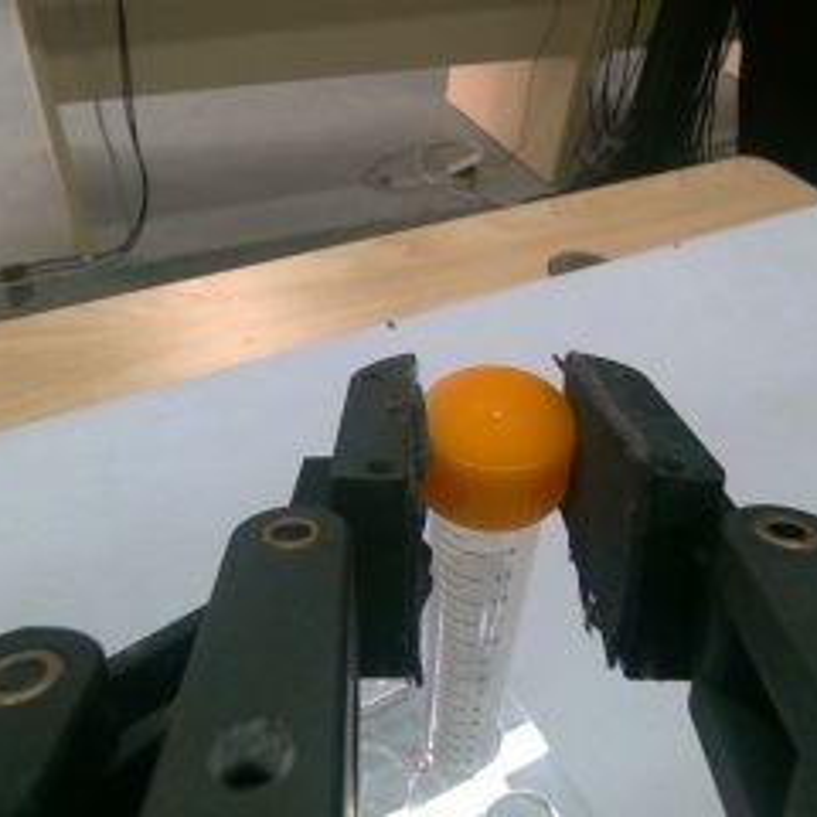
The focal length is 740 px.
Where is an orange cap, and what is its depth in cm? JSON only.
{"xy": [488, 471], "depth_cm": 9.0}
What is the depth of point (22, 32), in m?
1.21
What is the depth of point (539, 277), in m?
0.45
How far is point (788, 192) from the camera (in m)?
0.56
